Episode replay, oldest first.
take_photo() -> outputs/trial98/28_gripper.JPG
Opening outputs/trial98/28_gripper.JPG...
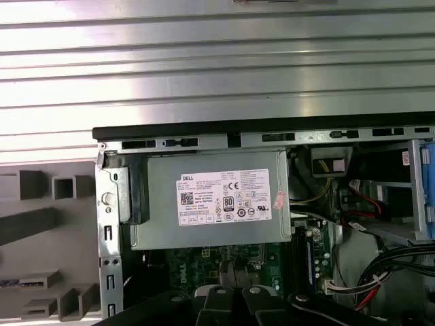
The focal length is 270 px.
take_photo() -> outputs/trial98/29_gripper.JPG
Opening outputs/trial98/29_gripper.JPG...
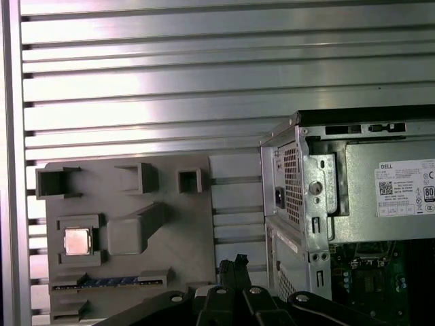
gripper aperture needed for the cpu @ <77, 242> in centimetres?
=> 3.4 centimetres
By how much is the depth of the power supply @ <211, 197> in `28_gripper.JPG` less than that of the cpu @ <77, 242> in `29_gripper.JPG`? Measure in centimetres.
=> 11.7 centimetres
